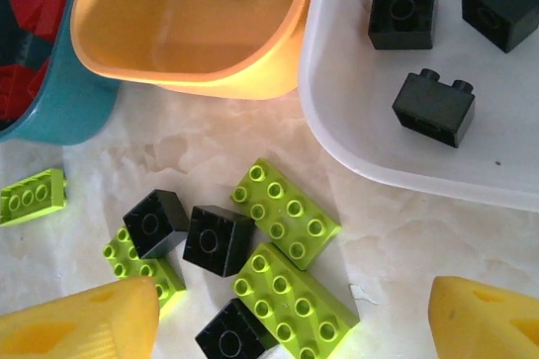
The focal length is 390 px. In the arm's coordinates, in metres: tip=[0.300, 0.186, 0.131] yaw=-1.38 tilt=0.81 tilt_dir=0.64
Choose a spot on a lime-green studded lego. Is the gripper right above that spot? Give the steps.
Lime-green studded lego: pixel (290, 303)
Spot straight below the gripper: (390, 273)
Offset right in the image ~ -0.048 m
Offset up in the image ~ -0.014 m
Image right, in the arm's axes = (cos(yaw), sin(yaw)) = (cos(-1.38), sin(-1.38)) = (0.190, -0.982)
Image up, in the arm's axes = (-sin(yaw), cos(yaw)) = (0.982, 0.190)
Move = offset right * image right + offset up * image up = -0.048 * (0.190, -0.982) + (-0.014) * (0.982, 0.190) = (-0.023, 0.044) m
Goal = tip + move = (0.300, 0.186) + (-0.023, 0.044) = (0.277, 0.230) m
Distance to move = sqrt((-0.023)**2 + 0.044**2) = 0.050 m
Lined up (within 0.02 m)? 0.050 >= 0.02, so no
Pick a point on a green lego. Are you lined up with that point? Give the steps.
Green lego: pixel (302, 229)
Spot straight below the gripper: (390, 273)
Offset right in the image ~ -0.043 m
Offset up in the image ~ 0.023 m
Image right, in the arm's axes = (cos(yaw), sin(yaw)) = (cos(-1.38), sin(-1.38)) = (0.190, -0.982)
Image up, in the arm's axes = (-sin(yaw), cos(yaw)) = (0.982, 0.190)
Move = offset right * image right + offset up * image up = -0.043 * (0.190, -0.982) + 0.023 * (0.982, 0.190) = (0.014, 0.047) m
Goal = tip + move = (0.300, 0.186) + (0.014, 0.047) = (0.314, 0.233) m
Distance to move = sqrt(0.014**2 + 0.047**2) = 0.049 m
Lined up (within 0.02 m)? 0.049 >= 0.02, so no
